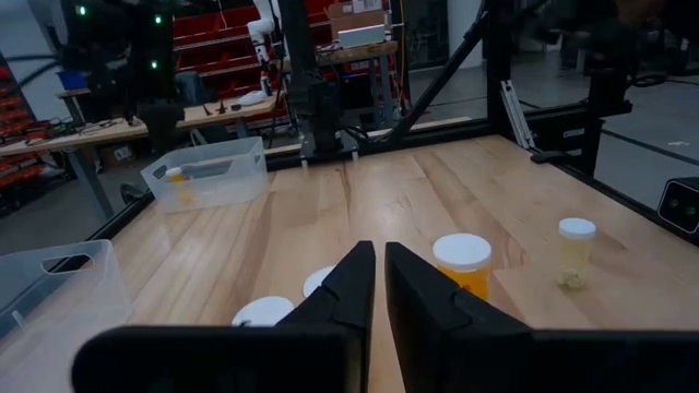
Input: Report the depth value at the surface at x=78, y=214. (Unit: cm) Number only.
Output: 296.2
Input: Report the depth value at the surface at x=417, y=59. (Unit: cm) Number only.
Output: 469.5
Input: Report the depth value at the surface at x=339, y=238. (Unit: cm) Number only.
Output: 45.8
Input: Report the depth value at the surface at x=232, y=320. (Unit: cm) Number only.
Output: 34.4
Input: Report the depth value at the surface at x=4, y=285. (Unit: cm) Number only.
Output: 38.5
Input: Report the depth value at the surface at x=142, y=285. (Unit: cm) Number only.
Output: 42.4
